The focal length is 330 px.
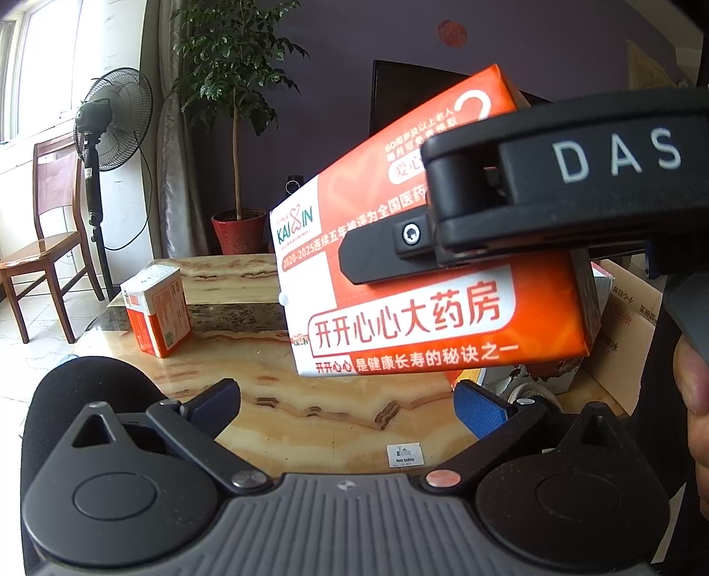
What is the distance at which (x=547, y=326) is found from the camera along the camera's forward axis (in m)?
0.07

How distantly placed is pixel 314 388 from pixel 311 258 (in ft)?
1.18

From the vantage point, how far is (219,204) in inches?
61.37

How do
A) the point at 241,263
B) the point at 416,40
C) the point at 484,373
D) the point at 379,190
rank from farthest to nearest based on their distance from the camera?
the point at 416,40 → the point at 241,263 → the point at 484,373 → the point at 379,190

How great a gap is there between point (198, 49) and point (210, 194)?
30.26 inches

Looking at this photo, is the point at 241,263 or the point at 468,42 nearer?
the point at 241,263

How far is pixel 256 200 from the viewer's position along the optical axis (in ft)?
5.44

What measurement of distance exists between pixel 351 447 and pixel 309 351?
0.906ft

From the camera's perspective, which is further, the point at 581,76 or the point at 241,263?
the point at 581,76

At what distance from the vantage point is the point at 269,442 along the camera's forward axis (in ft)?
1.24

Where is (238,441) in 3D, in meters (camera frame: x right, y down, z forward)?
(-0.137, 0.169, 0.374)

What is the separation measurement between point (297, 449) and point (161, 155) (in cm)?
141.5

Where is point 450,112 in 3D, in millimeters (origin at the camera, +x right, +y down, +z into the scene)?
(31, -59, 83)

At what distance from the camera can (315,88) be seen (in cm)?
142.6

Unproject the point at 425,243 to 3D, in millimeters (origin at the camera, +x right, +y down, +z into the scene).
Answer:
(19, -16, 79)

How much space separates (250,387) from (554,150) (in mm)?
480

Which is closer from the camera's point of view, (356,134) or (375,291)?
(375,291)

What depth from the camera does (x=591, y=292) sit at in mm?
85

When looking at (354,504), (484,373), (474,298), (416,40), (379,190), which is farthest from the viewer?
(416,40)

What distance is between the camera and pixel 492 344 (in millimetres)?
86

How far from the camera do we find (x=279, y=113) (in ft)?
4.78

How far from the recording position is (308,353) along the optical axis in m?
0.15

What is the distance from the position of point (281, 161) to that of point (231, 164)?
264 millimetres
